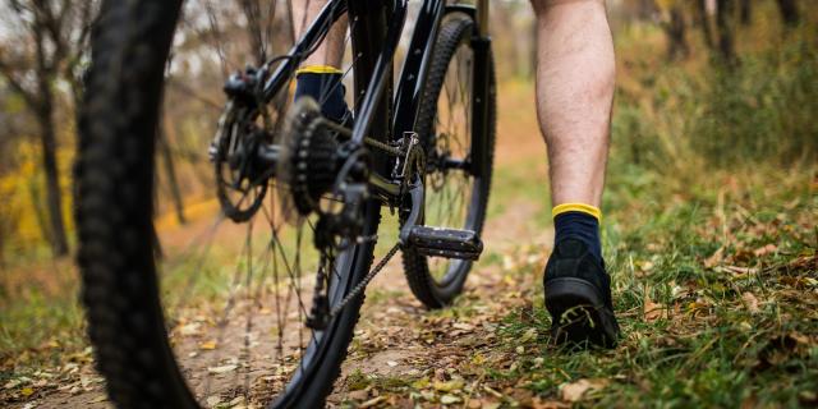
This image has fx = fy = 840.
Input: camera to the rear cassette distance pls
a: 36.9 inches
b: 17.1 inches
Output: a
Input: Please verify whether the lens is less than 32 inches from the black sneaker.
a: No
b: Yes
Output: a
Input: The surface at <244, 189> further away than the surface at <428, 1>?
a: No
b: Yes
Output: a
Input: Distance, the surface at <244, 189> to the black sneaker @ <579, 297>?
a: 162.7 inches
b: 18.4 inches
c: 38.1 inches
d: 78.7 inches
Output: b
Input: Tell me how far it is between the rear cassette @ <306, 160> and the surface at <428, 1>.
a: 20.0 inches
b: 10.9 inches
Output: a
